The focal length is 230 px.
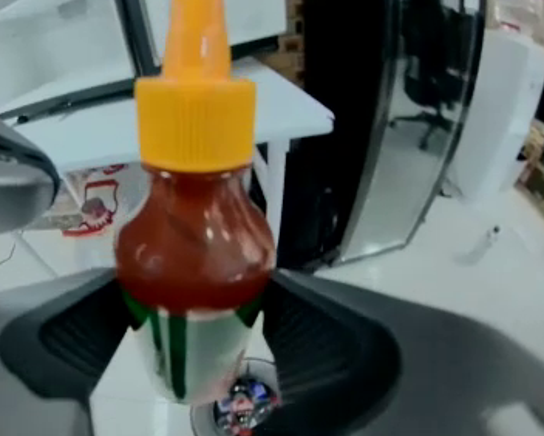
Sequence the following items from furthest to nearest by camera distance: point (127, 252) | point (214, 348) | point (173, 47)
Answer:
point (214, 348) > point (127, 252) > point (173, 47)

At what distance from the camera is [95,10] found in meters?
0.301

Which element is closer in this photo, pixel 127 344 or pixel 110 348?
pixel 110 348

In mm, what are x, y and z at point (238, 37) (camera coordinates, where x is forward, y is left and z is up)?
(363, 43, 341)

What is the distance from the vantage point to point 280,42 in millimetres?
683

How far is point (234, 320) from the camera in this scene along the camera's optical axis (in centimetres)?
7.8

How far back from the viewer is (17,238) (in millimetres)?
403

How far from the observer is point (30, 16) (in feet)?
0.739

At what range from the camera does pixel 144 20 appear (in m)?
0.232

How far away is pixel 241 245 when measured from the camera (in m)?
0.068

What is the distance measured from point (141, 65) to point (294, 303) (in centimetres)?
39.4

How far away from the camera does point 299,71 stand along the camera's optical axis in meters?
0.784

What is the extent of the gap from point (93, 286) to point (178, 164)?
0.049 m

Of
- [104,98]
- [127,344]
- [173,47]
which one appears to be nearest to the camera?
[173,47]

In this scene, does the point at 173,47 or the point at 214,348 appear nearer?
the point at 173,47

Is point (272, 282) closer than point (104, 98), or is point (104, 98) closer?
point (272, 282)

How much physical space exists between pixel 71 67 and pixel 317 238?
2.980ft

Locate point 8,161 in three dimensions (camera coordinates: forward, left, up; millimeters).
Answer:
(43, 84, 14)

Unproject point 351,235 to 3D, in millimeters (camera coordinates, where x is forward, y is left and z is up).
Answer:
(823, -266, -63)

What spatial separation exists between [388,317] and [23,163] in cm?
11.6

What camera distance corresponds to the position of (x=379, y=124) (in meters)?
0.537

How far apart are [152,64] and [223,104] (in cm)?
36.7

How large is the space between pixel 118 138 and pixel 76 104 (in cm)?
24.2
